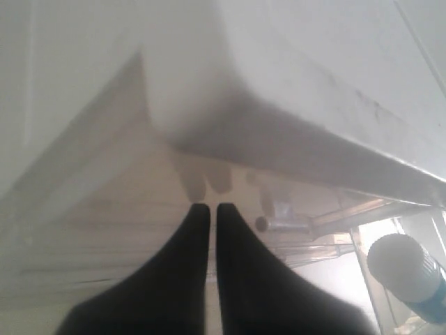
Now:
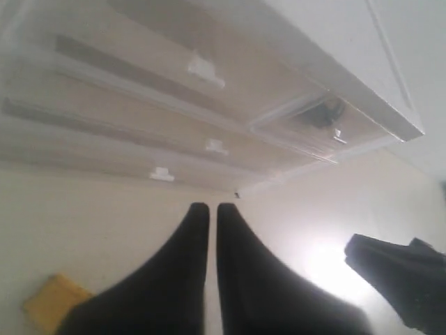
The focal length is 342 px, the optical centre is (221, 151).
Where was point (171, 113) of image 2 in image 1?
hidden
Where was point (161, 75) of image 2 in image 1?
hidden
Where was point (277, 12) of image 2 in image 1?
[404, 167]
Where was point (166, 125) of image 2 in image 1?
hidden
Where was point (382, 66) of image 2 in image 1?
out of view
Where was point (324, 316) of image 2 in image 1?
on the gripper
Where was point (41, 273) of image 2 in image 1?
out of view
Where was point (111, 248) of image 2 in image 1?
out of view
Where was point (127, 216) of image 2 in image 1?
hidden
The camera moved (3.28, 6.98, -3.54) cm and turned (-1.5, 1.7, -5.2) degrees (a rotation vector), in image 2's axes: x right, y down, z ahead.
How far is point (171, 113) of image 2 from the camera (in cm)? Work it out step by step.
In image 1: hidden, so can't triangulate
Depth by eye ≈ 24.4 cm
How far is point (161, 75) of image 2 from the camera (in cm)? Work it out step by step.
In image 1: hidden, so can't triangulate
Depth by eye ≈ 20.5 cm
